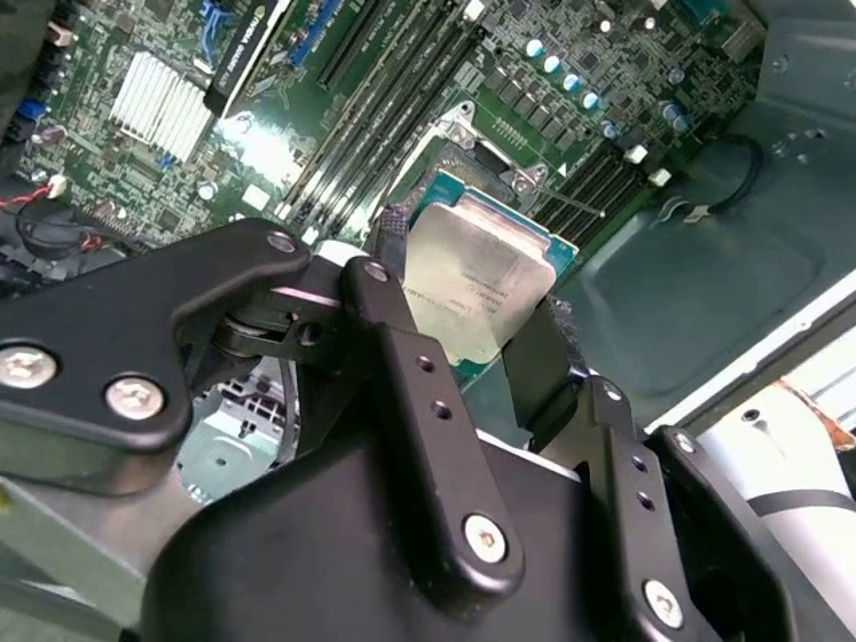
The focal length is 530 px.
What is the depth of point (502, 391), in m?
0.340
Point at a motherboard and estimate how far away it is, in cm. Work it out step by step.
Pixel: (503, 114)
Opposite edges: (39, 123), (725, 123)
Apparent size = 725 - 39 = 686 px
Actual size ≈ 38.1 cm
Distance from the camera = focal length * actual size / apparent size = 530 * 38.1 / 686 = 29.4 cm
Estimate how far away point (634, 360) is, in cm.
25.3
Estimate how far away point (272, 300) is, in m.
0.099
